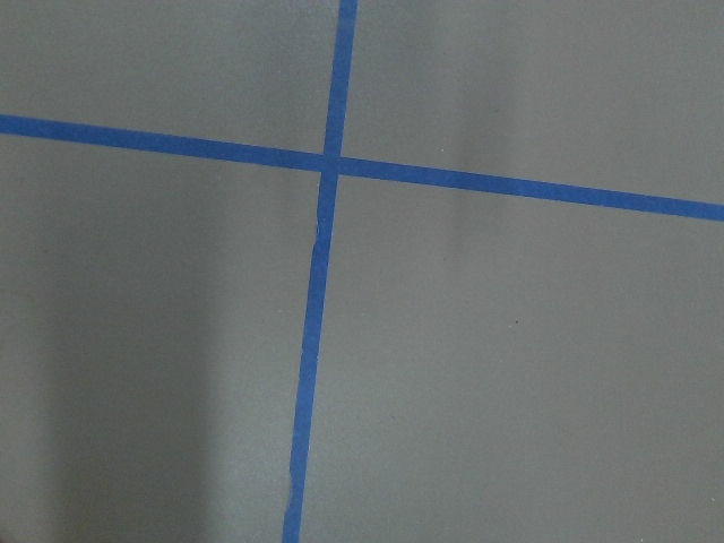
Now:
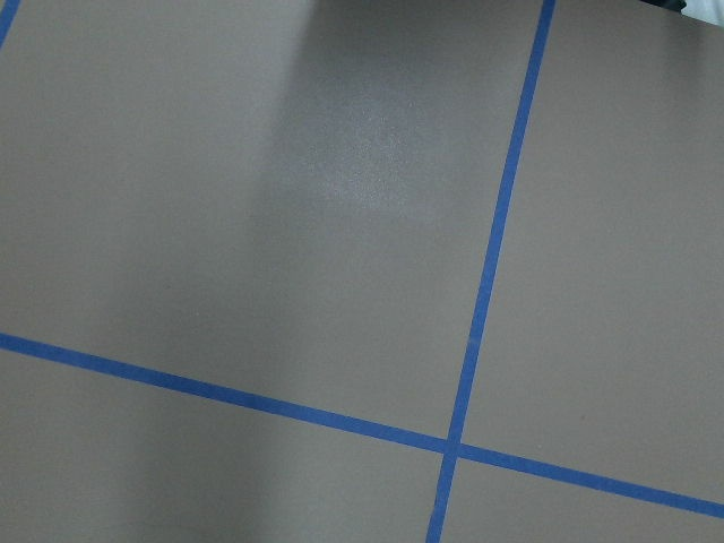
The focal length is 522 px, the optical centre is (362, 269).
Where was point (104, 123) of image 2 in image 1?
out of view
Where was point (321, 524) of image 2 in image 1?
[180, 271]
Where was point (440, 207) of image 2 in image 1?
out of view
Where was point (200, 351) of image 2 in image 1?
out of view
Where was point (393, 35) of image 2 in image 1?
out of view
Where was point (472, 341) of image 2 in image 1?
[344, 24]
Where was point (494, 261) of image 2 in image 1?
out of view
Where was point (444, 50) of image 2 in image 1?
out of view
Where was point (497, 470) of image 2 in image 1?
[392, 186]
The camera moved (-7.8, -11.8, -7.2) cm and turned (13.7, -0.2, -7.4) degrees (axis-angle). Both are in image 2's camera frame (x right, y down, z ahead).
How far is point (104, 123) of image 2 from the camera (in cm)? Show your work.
In image 1: out of view, so can't triangulate
Depth by eye: about 38.2 cm
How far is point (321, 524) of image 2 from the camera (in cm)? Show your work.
In image 1: (180, 271)
Lens distortion: small
With the camera's turn undone = (180, 271) rotated by (-13.7, 0.2, 7.4) degrees = (171, 374)
Shift in x = 171 - 321 = -150 px
Pixels from centre = 171 - 362 = -191 px
Depth = (focal length * move right - pixels from centre * move ahead) / shift = (522 * (-7.8) - (-191) * (-7.2)) / (-150) = (-4071.6 - 1375.2) / (-150) = -5446.8 / (-150) = 36.3 cm
